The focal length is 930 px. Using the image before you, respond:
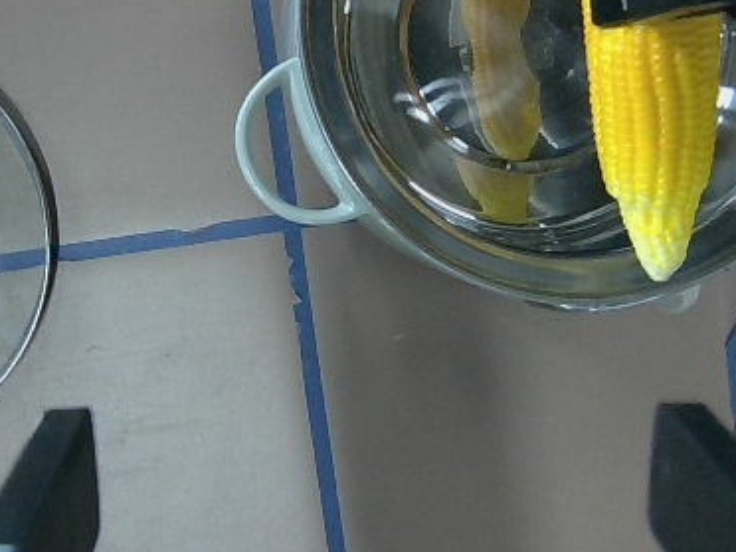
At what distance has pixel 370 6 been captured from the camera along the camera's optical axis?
0.430m

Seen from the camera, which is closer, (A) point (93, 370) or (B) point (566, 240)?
(B) point (566, 240)

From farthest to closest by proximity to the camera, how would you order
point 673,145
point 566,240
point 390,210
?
point 566,240, point 390,210, point 673,145

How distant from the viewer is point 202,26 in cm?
48.6

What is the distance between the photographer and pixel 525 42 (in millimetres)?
465

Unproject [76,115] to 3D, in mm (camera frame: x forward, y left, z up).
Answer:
(486, 157, 86)

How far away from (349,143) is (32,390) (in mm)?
251

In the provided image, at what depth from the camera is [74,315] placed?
502 mm

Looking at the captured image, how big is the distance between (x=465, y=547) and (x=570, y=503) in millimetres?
64

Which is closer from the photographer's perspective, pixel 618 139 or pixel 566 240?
pixel 618 139

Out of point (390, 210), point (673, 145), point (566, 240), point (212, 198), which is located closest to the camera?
point (673, 145)

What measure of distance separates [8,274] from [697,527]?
435 millimetres

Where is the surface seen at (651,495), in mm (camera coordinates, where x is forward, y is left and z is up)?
(151, -44, -34)

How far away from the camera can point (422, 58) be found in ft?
1.520

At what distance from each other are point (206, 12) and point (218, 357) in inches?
7.42

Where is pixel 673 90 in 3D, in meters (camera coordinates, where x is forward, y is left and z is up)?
(0.328, -0.107, 0.065)

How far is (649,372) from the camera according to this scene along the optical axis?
0.538 meters

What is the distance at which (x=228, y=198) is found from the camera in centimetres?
50.1

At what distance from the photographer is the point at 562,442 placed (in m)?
0.539

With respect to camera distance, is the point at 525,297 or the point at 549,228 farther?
the point at 549,228

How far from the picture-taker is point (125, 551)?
52.5cm

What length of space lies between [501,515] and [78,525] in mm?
437

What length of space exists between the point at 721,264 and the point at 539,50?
14.2cm
